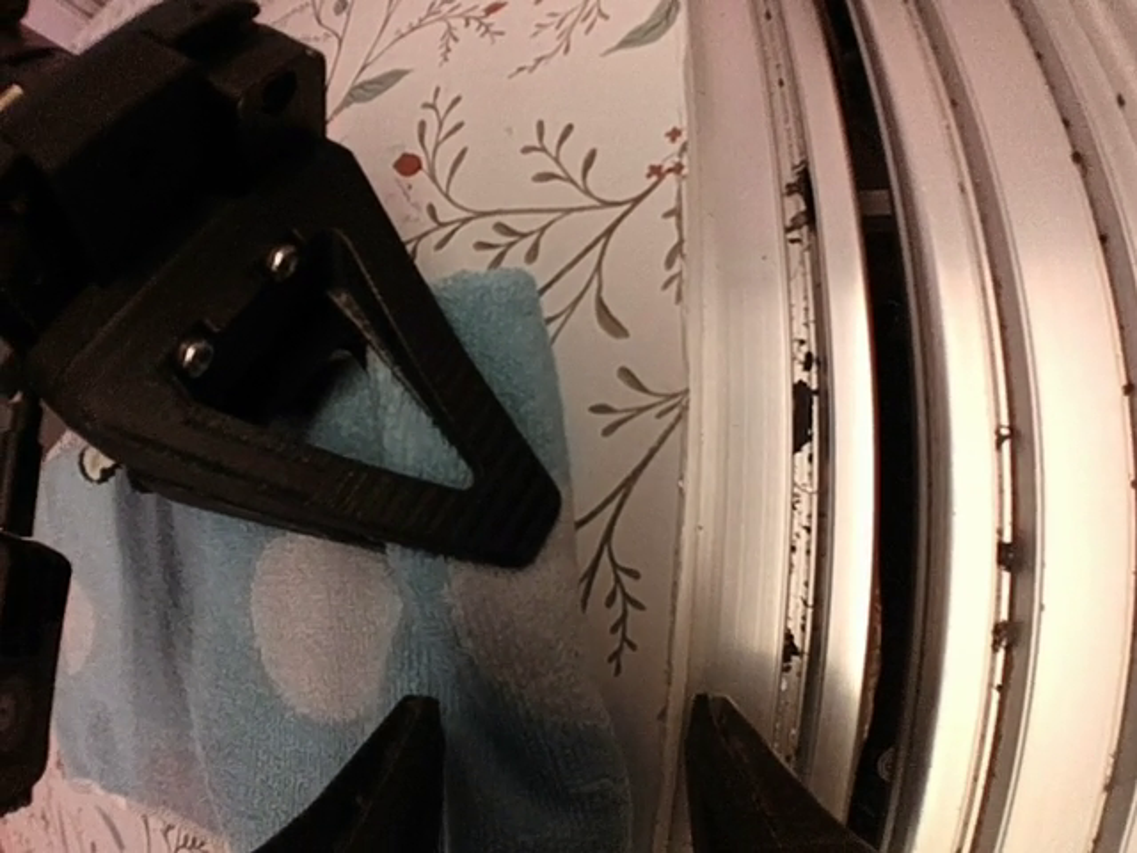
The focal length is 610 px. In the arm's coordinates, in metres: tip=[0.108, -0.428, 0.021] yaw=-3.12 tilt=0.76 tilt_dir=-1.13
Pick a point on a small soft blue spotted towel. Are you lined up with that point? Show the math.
Small soft blue spotted towel: pixel (238, 653)
Going straight down, the gripper lands at: (574, 718)
Gap right in the image ≈ -0.089 m
Gap up in the image ≈ 0.002 m
Image right, in the arm's axes = (cos(yaw), sin(yaw)) = (cos(-3.12), sin(-3.12)) = (-1.000, -0.022)
Image up, in the arm's axes = (-sin(yaw), cos(yaw)) = (0.022, -1.000)
Move = gap right × image right + gap up × image up = -0.089 × (-1.000, -0.022) + 0.002 × (0.022, -1.000) = (0.089, 0.000) m
Goal = tip + move = (0.108, -0.428) + (0.089, 0.000) = (0.197, -0.428) m
Distance to move = √(0.089² + 0.000²) = 0.089 m
Lined up (within 0.02 m)? 0.089 ≥ 0.02, so no
